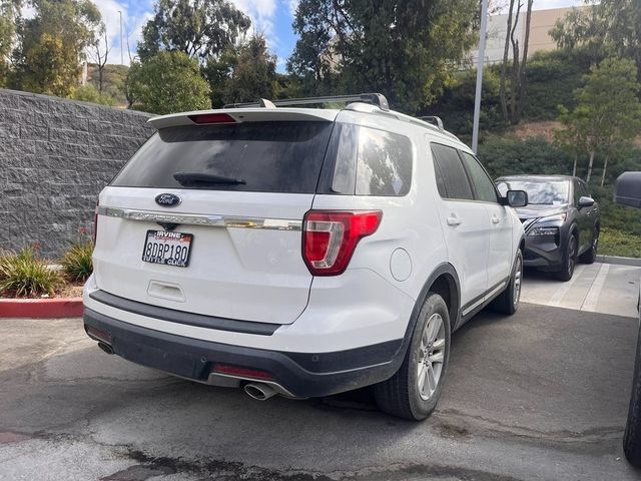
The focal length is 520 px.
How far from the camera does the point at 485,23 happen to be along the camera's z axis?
12.9 m

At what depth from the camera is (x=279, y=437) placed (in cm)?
311

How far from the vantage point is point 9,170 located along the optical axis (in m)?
6.44

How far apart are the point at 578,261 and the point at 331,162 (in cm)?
900

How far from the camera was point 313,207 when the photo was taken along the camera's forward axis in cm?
252

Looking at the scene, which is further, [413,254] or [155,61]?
[155,61]

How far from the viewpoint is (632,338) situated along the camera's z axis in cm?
527

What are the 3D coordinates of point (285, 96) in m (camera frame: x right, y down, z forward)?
(-1.90, -7.91, 28.78)

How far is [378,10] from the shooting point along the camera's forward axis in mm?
19141

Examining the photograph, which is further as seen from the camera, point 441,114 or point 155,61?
point 441,114

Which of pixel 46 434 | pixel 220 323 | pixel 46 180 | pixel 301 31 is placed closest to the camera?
pixel 220 323

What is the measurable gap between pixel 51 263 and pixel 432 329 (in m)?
5.62

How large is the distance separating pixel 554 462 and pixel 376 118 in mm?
2190

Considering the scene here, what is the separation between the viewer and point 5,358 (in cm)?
423

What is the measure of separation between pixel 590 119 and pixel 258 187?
15883 mm

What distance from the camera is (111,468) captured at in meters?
2.75

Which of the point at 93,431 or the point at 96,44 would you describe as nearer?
the point at 93,431

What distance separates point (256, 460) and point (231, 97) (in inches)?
1128

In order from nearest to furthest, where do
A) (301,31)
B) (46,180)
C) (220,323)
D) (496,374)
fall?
(220,323), (496,374), (46,180), (301,31)

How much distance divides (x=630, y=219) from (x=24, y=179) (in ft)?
48.6

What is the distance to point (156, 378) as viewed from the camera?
3.92 metres

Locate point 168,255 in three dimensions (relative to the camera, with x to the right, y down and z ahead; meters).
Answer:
(-0.81, 0.08, 2.80)

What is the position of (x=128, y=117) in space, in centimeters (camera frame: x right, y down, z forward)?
(-287, -184, 783)
